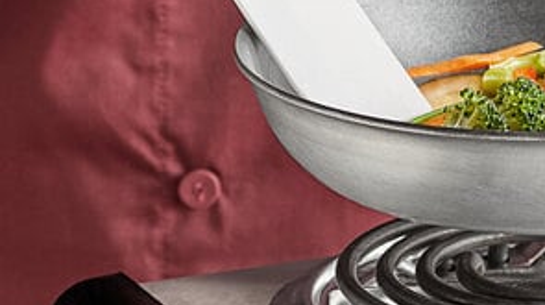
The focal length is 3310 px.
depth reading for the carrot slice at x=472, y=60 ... 1.172 metres.
